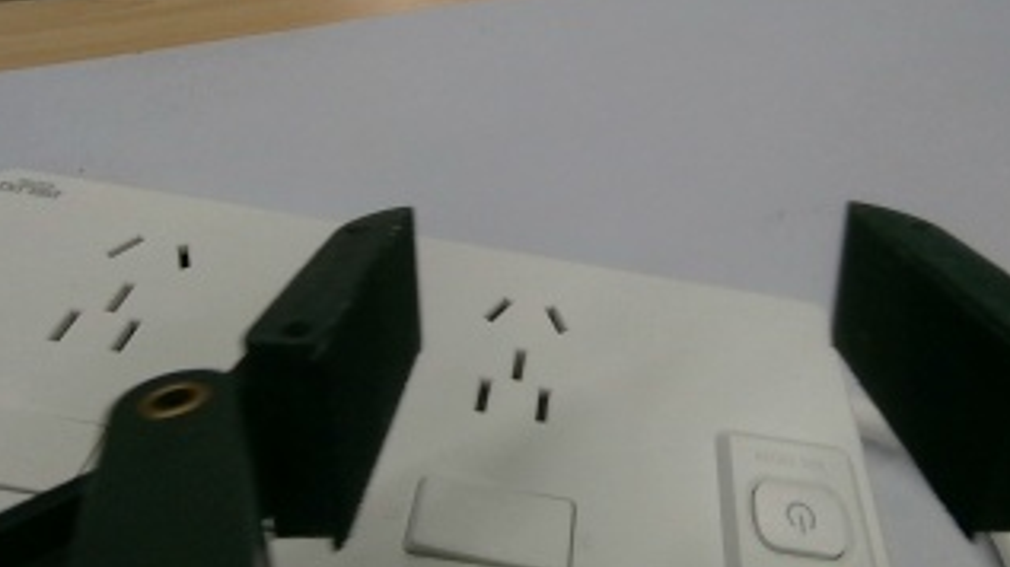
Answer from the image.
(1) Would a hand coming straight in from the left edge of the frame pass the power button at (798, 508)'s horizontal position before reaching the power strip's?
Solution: no
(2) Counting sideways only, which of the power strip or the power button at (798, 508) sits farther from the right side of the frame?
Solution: the power strip
